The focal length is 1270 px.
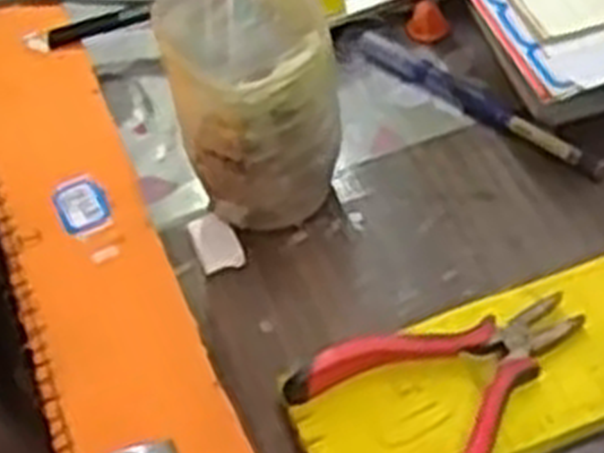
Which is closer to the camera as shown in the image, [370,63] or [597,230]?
[597,230]

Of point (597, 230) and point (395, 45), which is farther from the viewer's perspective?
point (395, 45)

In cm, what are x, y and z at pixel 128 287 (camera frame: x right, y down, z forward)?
(-7.3, 2.5, 54.0)

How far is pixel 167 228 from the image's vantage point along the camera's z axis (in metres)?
0.589

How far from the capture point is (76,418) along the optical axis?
0.501m

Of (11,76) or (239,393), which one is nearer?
(239,393)

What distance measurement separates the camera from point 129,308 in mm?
529

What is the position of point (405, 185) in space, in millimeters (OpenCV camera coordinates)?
(48, -19, 590)

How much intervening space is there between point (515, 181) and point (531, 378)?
12.1 centimetres

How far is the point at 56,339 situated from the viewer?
52.6cm

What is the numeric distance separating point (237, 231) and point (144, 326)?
7.6 cm

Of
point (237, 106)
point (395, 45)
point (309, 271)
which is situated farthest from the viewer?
point (395, 45)

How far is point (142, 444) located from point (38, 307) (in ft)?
0.296

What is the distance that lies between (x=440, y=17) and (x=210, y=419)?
0.261 metres

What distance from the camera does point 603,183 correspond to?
569 millimetres

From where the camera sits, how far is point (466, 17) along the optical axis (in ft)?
2.118

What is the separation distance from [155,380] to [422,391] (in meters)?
0.104

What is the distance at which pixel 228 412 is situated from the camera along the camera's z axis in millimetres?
500

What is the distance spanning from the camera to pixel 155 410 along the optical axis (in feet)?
1.628

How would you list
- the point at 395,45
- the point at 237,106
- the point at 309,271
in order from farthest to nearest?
1. the point at 395,45
2. the point at 309,271
3. the point at 237,106

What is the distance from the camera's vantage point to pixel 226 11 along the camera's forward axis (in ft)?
1.795

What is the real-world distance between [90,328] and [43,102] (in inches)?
6.02

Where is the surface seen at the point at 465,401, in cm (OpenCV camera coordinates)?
(6.2, 6.7, 48.9)
